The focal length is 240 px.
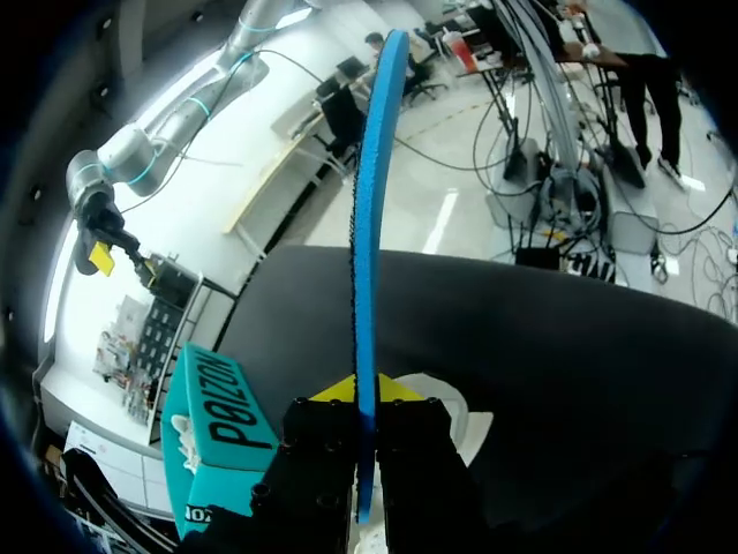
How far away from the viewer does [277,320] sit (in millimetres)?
520

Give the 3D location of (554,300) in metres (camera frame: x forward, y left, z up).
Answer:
(0.200, -0.192, -0.018)

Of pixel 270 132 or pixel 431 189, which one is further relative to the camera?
pixel 270 132

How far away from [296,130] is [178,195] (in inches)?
69.14

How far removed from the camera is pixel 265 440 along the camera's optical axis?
308mm

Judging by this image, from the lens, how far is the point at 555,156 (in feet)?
2.169

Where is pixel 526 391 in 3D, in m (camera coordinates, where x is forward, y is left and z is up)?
(0.177, -0.147, -0.102)

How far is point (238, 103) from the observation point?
88.22 inches

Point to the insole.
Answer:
[367, 208]

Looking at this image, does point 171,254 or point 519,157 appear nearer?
point 519,157

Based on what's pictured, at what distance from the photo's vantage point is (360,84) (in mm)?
2747

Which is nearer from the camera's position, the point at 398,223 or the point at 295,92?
the point at 398,223

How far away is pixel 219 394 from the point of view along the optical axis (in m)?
0.357

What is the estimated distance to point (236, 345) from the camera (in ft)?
1.992

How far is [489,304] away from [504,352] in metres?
0.059

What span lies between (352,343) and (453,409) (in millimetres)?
207

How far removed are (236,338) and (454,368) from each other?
62.4 centimetres

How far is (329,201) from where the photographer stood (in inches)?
105.10
